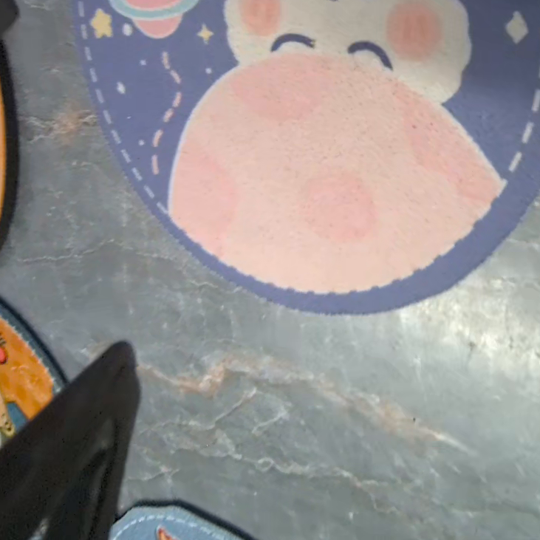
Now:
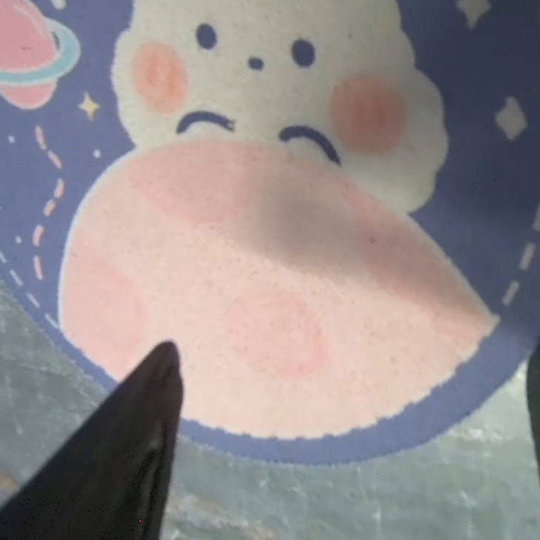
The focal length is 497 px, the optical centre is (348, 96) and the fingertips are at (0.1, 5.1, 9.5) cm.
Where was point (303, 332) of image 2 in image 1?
[359, 203]
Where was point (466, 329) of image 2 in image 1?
[481, 192]
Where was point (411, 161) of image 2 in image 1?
[445, 63]
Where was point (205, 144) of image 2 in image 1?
[292, 58]
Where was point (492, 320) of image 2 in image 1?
[501, 184]
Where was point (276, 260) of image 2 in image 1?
[341, 147]
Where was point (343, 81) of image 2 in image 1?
[397, 6]
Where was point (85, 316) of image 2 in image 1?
[189, 202]
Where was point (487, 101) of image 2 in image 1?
[500, 15]
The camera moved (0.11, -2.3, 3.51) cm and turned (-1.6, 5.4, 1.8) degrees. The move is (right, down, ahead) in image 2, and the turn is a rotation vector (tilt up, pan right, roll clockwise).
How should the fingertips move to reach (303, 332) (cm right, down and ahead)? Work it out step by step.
Match in image 1: (359, 203)
Lens distortion: small
Corrected for the turn = (359, 203) rotated by (1.6, -5.4, -1.8) degrees = (315, 189)
Shift in y = 189 - 332 = -143 px
Pixels from centre = 189 - 96 = 93 px
Depth = (focal length × move down - pixels from centre × move ahead) / shift = (497 × (-2.3) - 93 × 3.51) / (-143) = (-1143.1 - 326.43) / (-143) = -1469.53 / (-143) = 10.3 cm
Right of the camera ≈ -0.9 cm
Down from the camera ≈ 4.6 cm
From the fingertips = (right, down, depth) - fingertips = (-0.9, 4.6, 10.3) - (0.1, 5.1, 9.5) = (-1.0, -0.5, 0.8) cm
Between the fingers? maybe
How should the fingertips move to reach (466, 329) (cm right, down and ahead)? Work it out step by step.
Match in image 1: (481, 192)
Lens distortion: small
Corrected for the turn = (481, 192) rotated by (1.6, -5.4, -1.8) degrees = (434, 172)
Shift in y = 172 - 329 = -157 px
Pixels from centre = 172 - 96 = 76 px
Depth = (focal length × move down - pixels from centre × move ahead) / shift = (497 × (-2.3) - 76 × 3.51) / (-157) = (-1143.1 - 266.76) / (-157) = -1409.86 / (-157) = 9.0 cm
Right of the camera ≈ 2.1 cm
Down from the camera ≈ 3.9 cm
From the fingertips = (right, down, depth) - fingertips = (2.1, 3.9, 9.0) - (0.1, 5.1, 9.5) = (2.0, -1.2, -0.5) cm
Between the fingers? maybe
